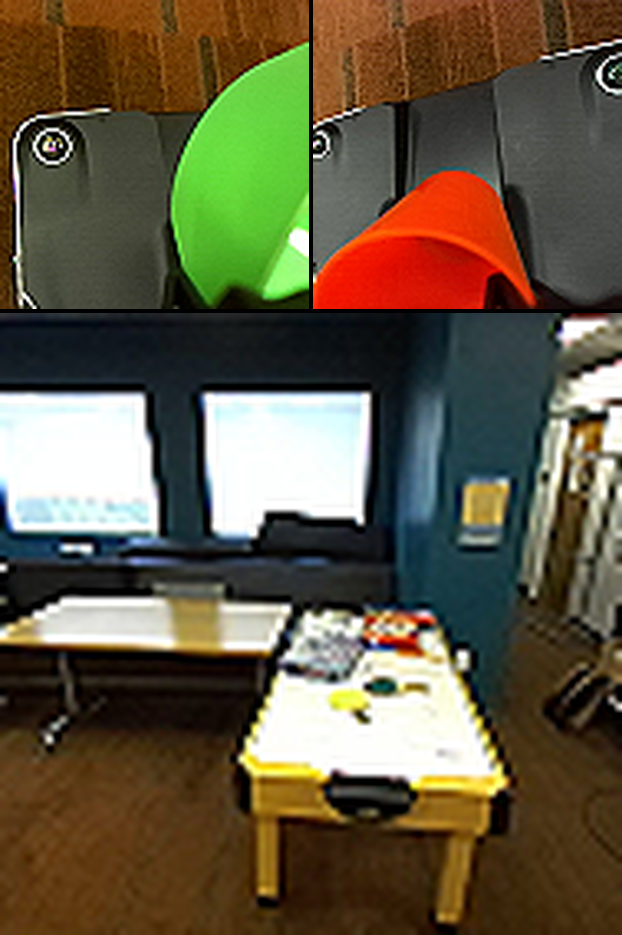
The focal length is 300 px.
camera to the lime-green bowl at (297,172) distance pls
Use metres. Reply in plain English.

The estimated depth of the lime-green bowl at (297,172) from the camera is 0.085 m.

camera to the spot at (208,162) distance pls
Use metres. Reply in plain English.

The estimated depth of the spot at (208,162) from the camera is 0.123 m.

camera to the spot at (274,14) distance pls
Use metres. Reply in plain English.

The estimated depth of the spot at (274,14) from the camera is 1.033 m.

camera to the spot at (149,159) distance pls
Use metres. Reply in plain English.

The estimated depth of the spot at (149,159) from the camera is 0.467 m.

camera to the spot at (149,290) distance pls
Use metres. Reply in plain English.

The estimated depth of the spot at (149,290) from the camera is 0.408 m.

